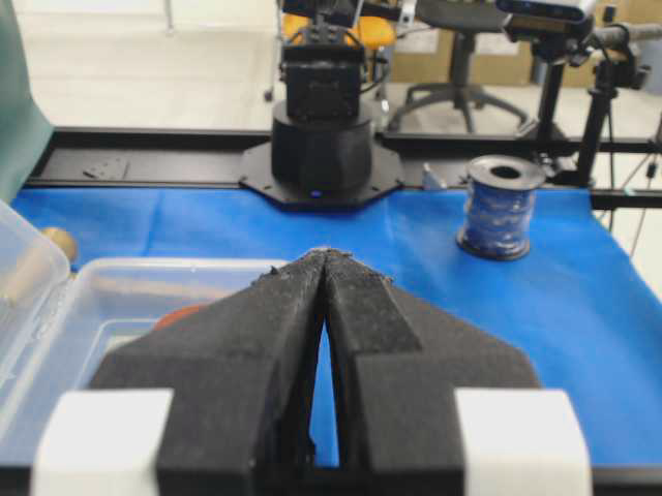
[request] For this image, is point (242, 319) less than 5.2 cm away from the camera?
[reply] no
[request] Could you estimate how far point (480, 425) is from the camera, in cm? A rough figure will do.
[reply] 8
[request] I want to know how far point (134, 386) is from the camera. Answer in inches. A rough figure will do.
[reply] 3
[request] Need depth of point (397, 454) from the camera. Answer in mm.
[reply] 77
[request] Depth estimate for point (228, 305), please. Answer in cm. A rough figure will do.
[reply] 12
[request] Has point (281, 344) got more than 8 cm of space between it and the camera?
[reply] yes
